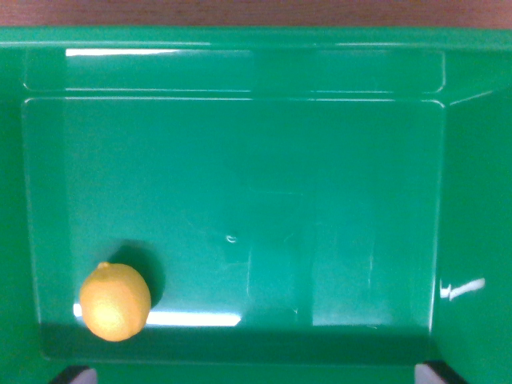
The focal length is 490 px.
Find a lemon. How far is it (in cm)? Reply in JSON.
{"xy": [114, 292], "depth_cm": 37.5}
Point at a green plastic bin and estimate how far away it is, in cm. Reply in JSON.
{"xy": [302, 186], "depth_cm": 41.0}
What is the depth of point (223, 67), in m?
0.321
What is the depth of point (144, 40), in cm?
27.0
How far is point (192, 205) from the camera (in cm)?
41.6
